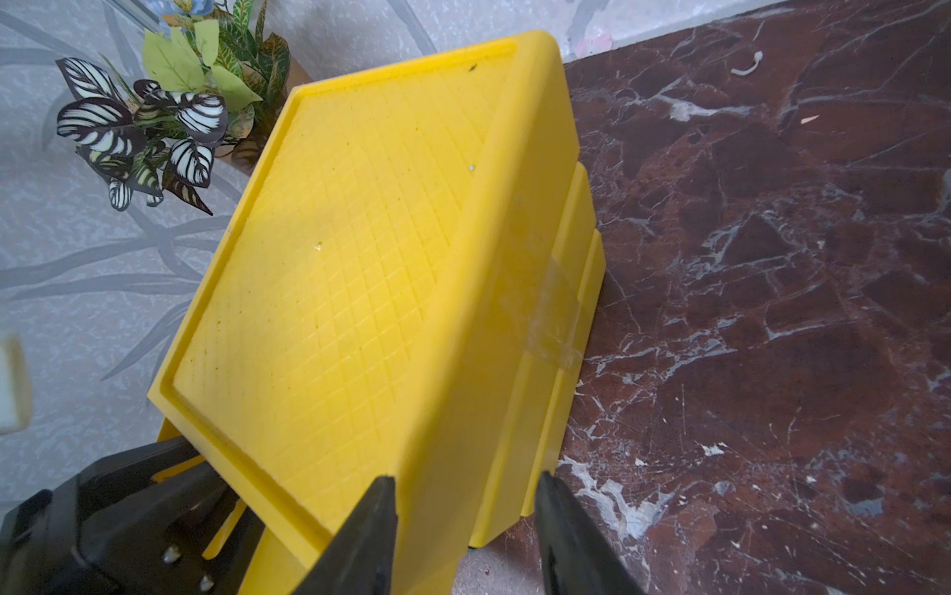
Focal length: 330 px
**Where do I need to move, side to side and up and down, to be pointing at the yellow plastic box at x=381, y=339 (meters)?**
0.033m left; 0.018m up

**How far forward along the gripper's pointing direction does the yellow plastic box sit relative to the gripper's fingertips (meters)?**
0.045m

